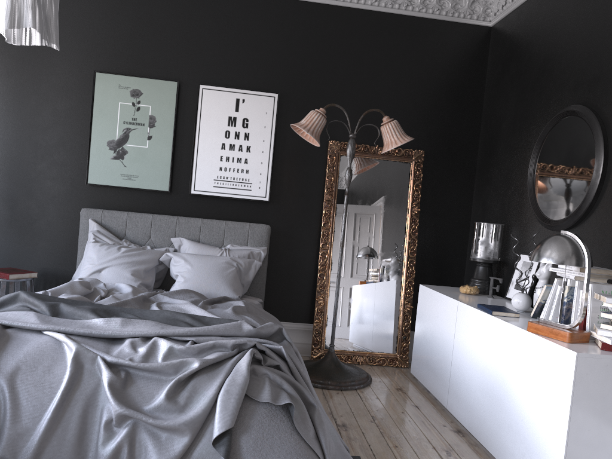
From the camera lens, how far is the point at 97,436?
8.08ft

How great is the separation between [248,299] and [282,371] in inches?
75.2

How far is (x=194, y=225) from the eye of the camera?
5.07 meters

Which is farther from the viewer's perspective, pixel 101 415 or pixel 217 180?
pixel 217 180

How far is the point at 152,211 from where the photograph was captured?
518cm

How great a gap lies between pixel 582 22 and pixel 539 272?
1897 millimetres

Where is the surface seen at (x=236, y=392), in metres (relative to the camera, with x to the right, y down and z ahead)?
(-0.33, 0.73, 2.55)

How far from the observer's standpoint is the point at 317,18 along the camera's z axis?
206 inches

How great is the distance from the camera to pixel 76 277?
4.75m

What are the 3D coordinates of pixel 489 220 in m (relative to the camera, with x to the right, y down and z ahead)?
(1.76, -0.19, 5.09)

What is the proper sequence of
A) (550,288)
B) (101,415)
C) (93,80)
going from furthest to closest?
(93,80)
(550,288)
(101,415)

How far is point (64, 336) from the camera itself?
266 centimetres

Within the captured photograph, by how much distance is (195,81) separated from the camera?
515 centimetres

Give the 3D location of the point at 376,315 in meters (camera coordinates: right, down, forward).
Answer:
(0.71, 0.75, 5.30)

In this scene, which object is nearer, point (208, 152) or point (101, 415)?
point (101, 415)

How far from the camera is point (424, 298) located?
4.80 m

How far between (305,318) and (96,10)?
3597mm

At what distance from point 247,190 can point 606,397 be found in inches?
140

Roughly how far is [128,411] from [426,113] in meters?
4.17

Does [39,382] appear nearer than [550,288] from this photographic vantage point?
Yes

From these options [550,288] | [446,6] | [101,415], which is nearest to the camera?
[101,415]

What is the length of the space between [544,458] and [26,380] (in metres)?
2.62

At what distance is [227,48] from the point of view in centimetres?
517
